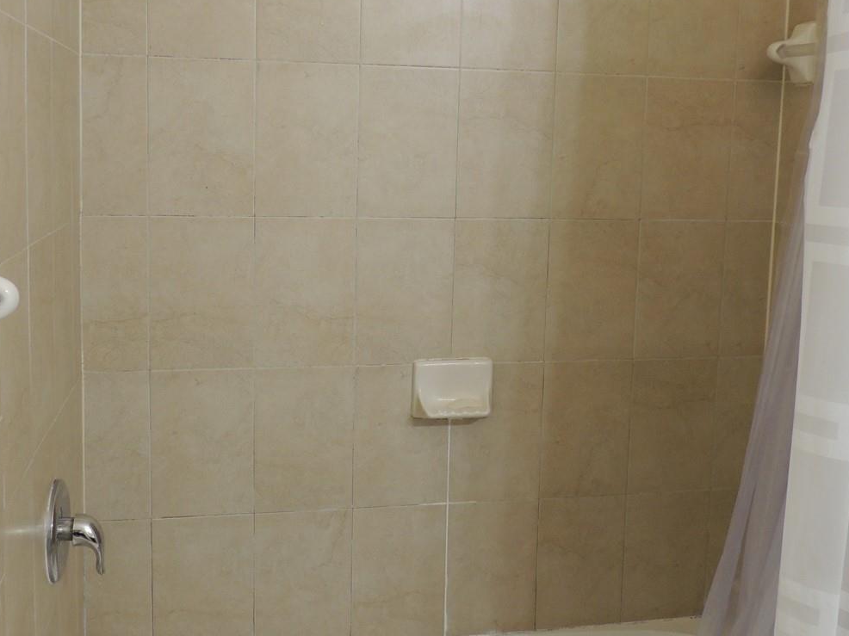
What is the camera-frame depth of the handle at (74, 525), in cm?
156.2
